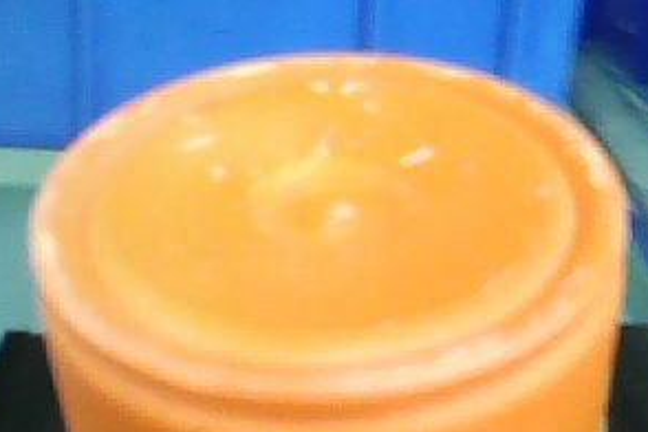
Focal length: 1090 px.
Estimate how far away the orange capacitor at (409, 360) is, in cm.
7.7
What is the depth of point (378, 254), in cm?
7.9
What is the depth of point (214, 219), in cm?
8.2
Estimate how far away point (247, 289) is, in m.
0.07
